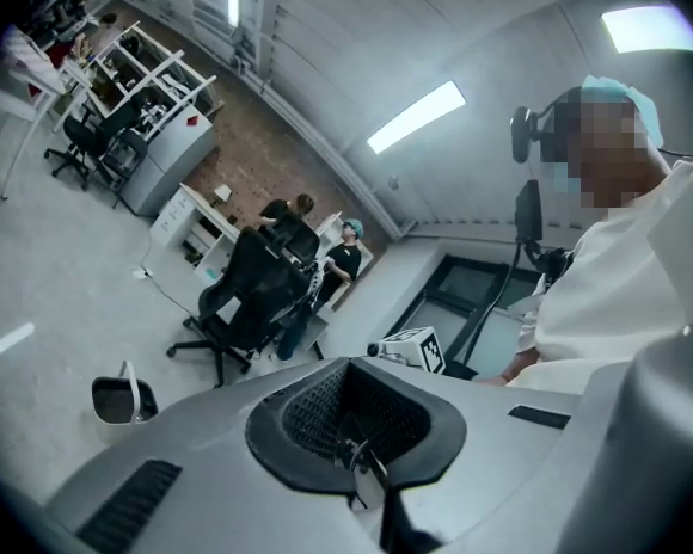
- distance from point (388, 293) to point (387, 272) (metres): 0.46
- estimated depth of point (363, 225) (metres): 3.16
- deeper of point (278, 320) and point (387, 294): point (387, 294)
